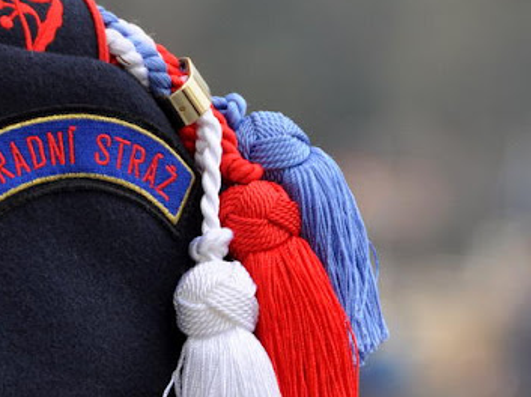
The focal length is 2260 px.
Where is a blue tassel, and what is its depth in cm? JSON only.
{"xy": [321, 217], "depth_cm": 70.2}
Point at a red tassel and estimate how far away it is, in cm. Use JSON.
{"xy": [295, 319], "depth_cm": 69.2}
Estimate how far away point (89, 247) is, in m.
0.677
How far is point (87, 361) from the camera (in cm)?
67.0
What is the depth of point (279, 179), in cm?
70.8
